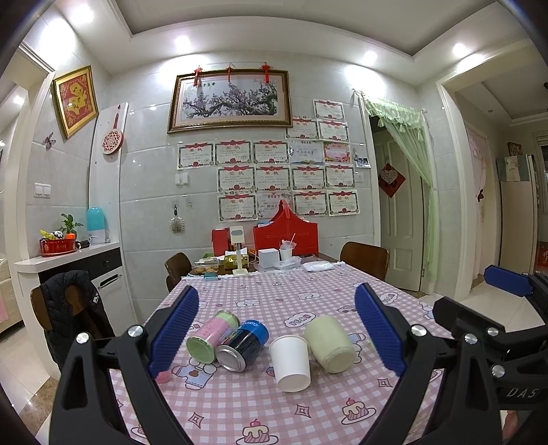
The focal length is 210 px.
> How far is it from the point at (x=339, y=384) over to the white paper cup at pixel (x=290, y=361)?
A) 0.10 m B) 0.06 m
A
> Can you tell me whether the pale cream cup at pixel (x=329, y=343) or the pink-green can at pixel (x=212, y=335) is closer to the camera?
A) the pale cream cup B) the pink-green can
A
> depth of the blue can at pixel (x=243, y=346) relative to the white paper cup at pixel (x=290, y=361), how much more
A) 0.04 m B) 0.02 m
A
